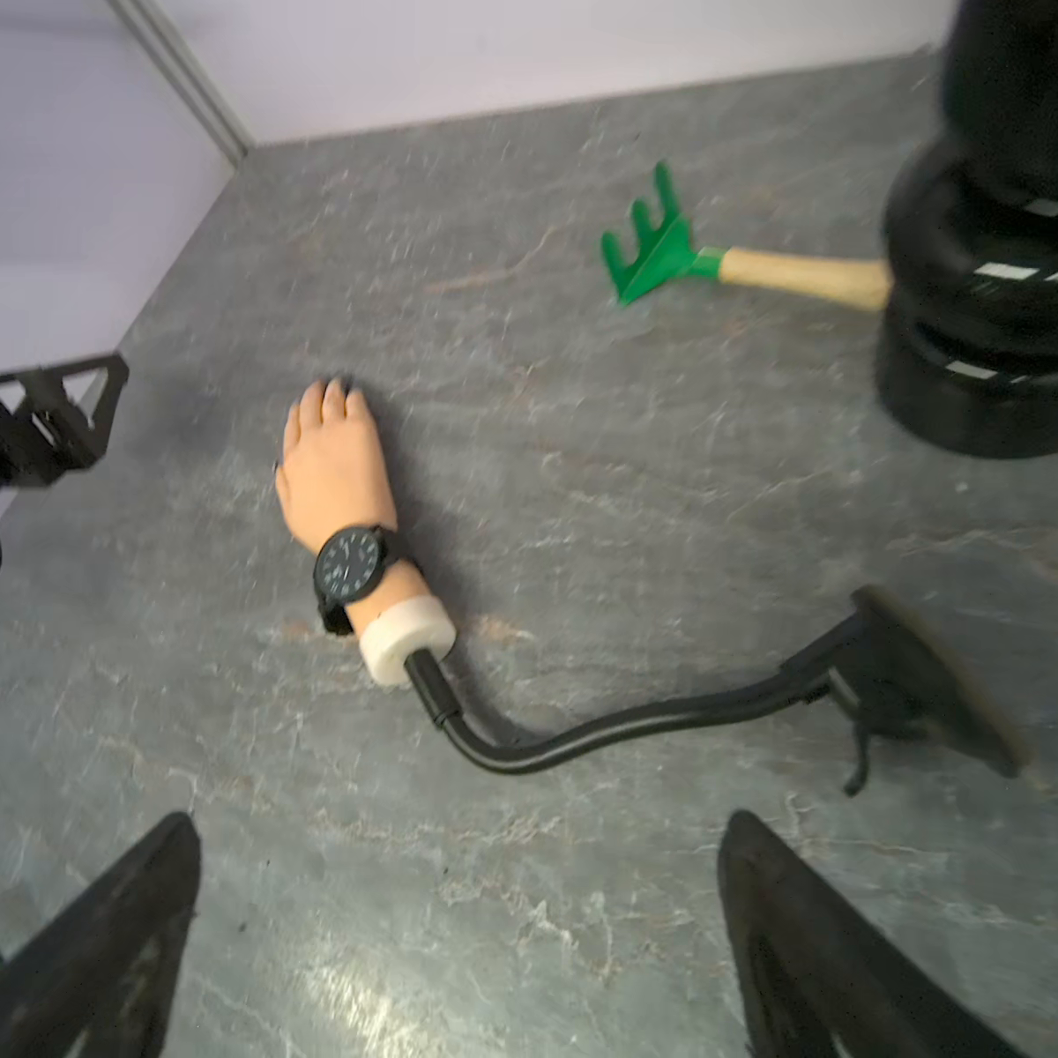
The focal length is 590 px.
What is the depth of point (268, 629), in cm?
38.8
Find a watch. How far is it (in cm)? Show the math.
Pixel: (356, 556)
Edge pixels: (319, 613), (384, 527)
Apparent span = sqrt((384 - 319)**2 + (613 - 527)**2) = 108 px
Actual span ~ 5.6 cm
Depth = focal length * actual span / apparent span = 590 * 5.6 / 108 = 30.6 cm
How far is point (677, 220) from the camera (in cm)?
37.7
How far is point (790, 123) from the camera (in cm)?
37.4
